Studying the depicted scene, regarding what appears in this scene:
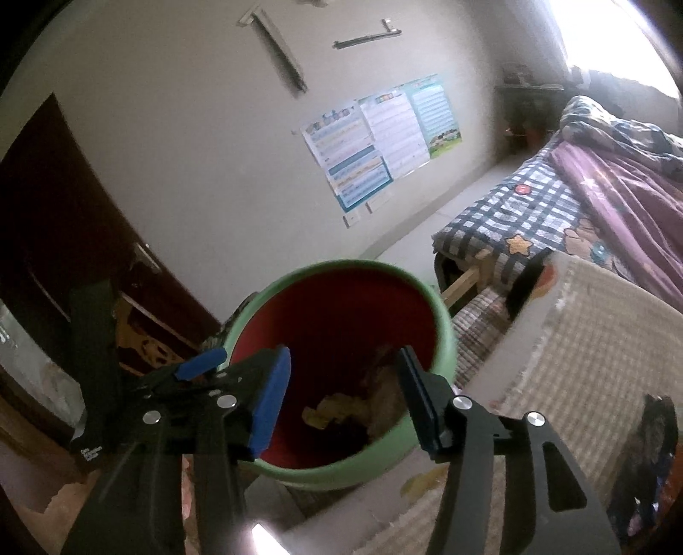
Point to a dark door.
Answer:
(51, 222)

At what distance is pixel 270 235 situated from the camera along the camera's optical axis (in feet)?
4.544

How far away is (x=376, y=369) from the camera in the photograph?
0.363m

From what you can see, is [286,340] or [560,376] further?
[286,340]

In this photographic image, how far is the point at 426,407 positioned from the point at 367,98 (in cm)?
165.5

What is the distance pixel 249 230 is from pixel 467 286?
3.606 feet

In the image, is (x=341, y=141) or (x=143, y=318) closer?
(x=143, y=318)

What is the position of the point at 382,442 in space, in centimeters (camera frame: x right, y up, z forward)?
(2.5, -9.5, 14.1)

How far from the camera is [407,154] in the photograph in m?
1.544

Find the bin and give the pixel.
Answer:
(444, 325)

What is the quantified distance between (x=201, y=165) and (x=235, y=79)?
18.96 inches

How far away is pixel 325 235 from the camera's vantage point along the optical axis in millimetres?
1543

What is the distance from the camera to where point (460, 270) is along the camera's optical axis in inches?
34.81

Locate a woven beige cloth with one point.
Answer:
(598, 363)

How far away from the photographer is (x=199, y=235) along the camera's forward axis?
1.190 metres

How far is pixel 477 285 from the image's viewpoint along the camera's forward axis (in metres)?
0.713

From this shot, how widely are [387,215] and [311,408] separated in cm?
151.4

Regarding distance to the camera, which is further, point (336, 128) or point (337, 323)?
point (336, 128)

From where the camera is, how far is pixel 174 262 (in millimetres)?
1170

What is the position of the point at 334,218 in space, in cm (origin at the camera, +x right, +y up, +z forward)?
(-4.5, 41.3, 152.3)
